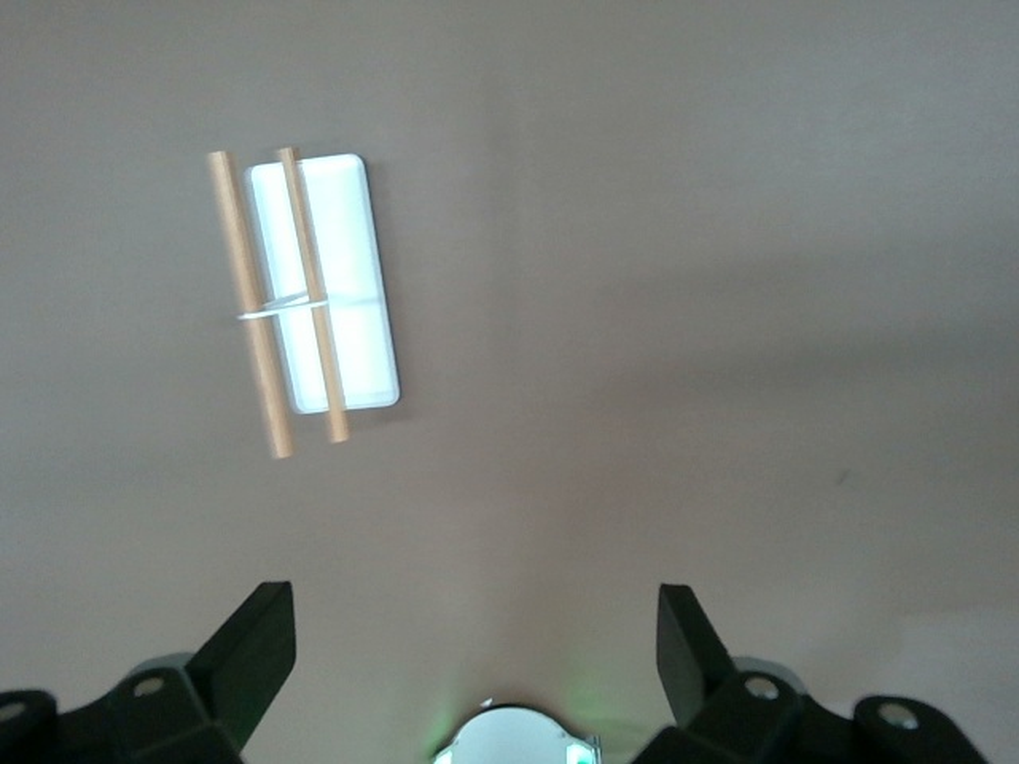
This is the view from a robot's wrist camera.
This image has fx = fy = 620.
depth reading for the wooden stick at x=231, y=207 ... 45.4 centimetres
